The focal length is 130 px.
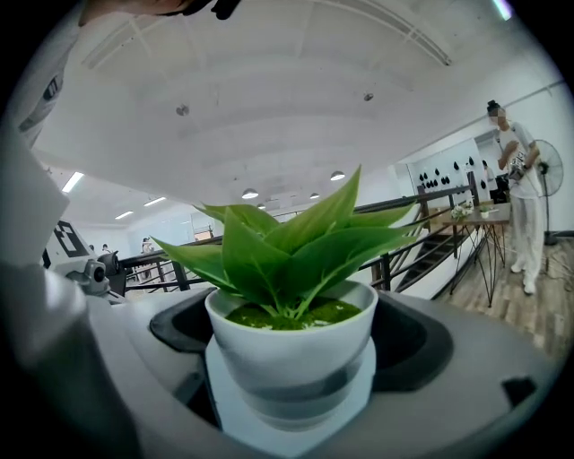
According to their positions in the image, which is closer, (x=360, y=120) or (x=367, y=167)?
(x=360, y=120)

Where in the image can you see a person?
(516, 194)

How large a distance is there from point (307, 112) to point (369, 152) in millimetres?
2515

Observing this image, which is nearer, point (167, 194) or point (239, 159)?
point (167, 194)

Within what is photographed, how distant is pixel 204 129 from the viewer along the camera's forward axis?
2.601 m

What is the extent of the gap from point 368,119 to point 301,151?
8.024 feet

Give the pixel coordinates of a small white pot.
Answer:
(291, 357)

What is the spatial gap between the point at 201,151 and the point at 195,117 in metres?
1.313

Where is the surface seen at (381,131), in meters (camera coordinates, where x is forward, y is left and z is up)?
(3.093, -2.725, 2.850)

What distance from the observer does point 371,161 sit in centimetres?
396.7

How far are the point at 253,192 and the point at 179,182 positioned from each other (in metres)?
2.207

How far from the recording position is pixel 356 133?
147.31 inches

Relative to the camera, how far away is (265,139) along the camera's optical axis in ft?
11.872

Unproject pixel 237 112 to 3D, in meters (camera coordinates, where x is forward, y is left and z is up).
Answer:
(2.450, 1.230, 2.628)

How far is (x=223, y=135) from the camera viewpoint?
3042mm

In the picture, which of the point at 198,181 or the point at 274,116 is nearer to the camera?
the point at 274,116

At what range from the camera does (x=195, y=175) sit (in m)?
3.626

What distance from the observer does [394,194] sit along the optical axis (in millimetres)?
3927

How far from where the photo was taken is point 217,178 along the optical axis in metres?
4.951
